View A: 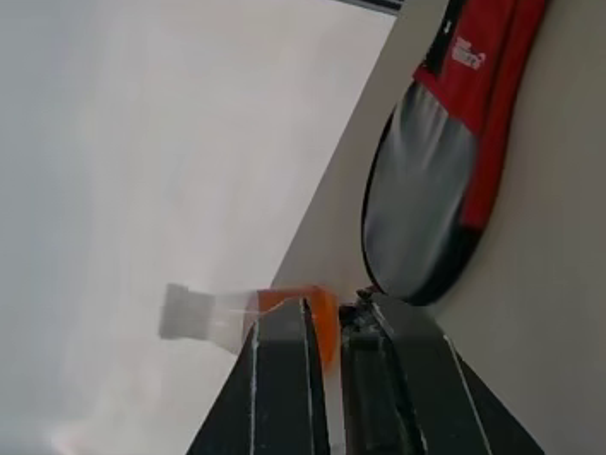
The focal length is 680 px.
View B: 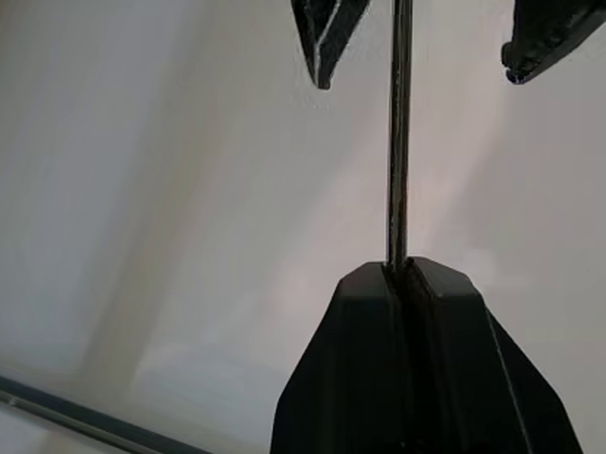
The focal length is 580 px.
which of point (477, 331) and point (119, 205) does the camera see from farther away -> point (119, 205)
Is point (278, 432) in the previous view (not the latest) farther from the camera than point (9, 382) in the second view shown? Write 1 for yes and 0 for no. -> 0
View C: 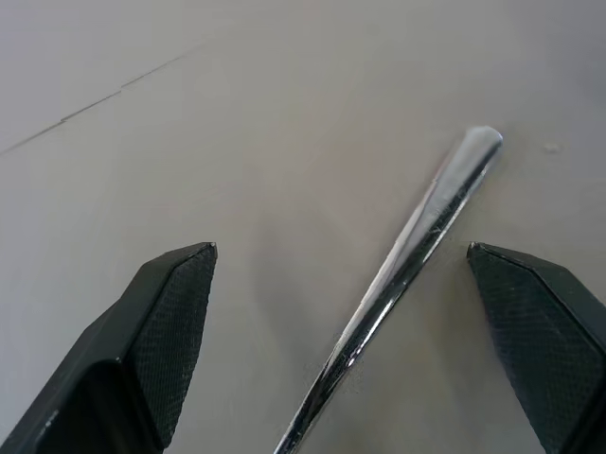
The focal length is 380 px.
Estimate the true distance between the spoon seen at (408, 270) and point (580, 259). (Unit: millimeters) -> 43
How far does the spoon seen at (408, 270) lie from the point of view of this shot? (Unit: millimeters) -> 103
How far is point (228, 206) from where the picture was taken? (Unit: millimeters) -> 129
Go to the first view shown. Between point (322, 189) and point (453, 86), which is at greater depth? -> point (322, 189)
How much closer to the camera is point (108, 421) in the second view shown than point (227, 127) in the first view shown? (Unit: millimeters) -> 188
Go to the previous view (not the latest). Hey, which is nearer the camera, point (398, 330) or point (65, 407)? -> point (398, 330)
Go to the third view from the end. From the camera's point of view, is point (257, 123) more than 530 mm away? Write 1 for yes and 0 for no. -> 1
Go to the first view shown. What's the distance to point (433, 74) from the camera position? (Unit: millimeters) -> 500
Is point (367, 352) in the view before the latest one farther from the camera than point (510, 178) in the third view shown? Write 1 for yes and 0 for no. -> 0
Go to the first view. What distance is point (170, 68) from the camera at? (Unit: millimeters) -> 901
